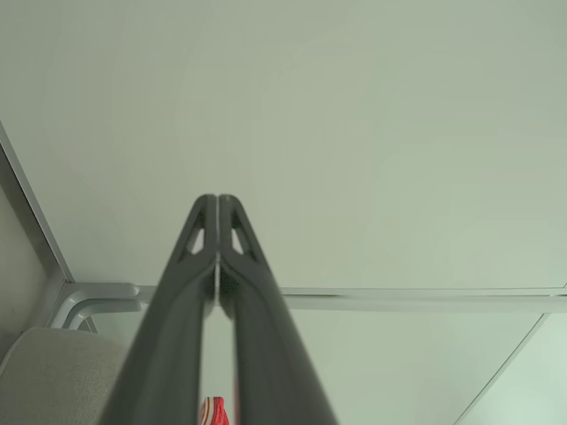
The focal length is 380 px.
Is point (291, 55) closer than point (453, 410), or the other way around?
point (291, 55)

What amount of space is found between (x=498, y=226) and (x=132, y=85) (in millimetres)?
722

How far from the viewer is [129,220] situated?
0.72m

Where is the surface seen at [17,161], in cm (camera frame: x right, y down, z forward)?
(-49.3, -9.3, 60.5)

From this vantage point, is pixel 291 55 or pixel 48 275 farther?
pixel 48 275

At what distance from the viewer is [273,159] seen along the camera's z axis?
25.90 inches

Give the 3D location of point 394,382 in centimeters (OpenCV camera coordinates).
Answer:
(31.9, 50.0, 120.1)

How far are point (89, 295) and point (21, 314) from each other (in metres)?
0.15

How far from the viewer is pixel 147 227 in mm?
740

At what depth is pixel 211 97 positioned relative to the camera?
0.57 m

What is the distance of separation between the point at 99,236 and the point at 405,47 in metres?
0.66

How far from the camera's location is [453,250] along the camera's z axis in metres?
0.84

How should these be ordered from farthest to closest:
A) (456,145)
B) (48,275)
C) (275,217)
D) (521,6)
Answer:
(48,275) > (275,217) > (456,145) > (521,6)

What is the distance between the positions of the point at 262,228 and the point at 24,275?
557 millimetres

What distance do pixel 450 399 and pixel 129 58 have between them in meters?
1.34

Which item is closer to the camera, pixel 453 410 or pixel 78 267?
pixel 78 267

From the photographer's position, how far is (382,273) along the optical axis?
87.7 centimetres

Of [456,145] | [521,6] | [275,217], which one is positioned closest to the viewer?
[521,6]

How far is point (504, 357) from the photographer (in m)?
1.13

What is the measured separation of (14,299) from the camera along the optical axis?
723mm

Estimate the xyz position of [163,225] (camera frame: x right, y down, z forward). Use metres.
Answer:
(-0.245, 0.028, 0.741)

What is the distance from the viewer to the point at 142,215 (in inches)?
28.22

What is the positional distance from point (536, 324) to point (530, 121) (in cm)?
62.5
